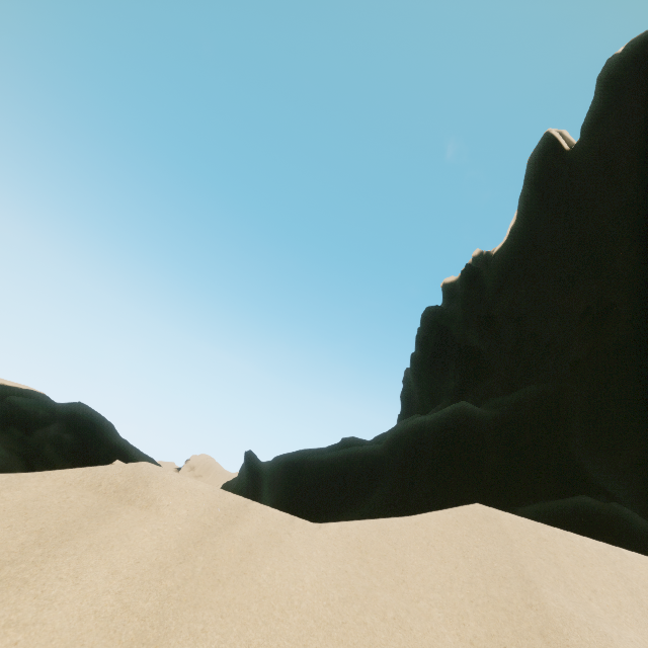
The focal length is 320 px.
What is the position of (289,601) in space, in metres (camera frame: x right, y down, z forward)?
(-0.12, 0.96, 1.12)

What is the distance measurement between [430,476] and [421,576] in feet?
45.5

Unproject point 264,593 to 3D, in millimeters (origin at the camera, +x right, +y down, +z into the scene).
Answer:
(-204, 929, 1115)

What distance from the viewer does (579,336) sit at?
13.4m

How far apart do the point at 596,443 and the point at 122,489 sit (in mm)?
15323

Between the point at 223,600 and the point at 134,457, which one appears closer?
the point at 223,600

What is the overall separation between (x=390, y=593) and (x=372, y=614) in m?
0.17

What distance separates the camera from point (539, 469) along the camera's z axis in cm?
1252

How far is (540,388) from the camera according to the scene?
14.1 m

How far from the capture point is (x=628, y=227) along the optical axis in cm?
1236

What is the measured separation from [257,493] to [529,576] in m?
25.2

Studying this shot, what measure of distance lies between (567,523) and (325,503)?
9848 mm

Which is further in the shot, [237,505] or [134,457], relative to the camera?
[134,457]

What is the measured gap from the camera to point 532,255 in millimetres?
18125

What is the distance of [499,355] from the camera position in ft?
66.0

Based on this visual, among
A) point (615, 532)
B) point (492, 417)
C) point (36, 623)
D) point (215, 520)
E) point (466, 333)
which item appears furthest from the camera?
point (466, 333)

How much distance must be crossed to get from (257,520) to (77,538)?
0.69 m

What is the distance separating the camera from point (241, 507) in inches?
60.2

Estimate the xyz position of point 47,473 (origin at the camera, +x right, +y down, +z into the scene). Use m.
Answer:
(-1.22, 0.66, 1.42)

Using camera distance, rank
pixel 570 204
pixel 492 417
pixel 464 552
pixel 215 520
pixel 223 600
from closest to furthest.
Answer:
1. pixel 223 600
2. pixel 215 520
3. pixel 464 552
4. pixel 492 417
5. pixel 570 204

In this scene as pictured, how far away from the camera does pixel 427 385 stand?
26.5 metres

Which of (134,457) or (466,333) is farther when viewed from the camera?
(466,333)

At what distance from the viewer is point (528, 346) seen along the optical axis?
17922mm
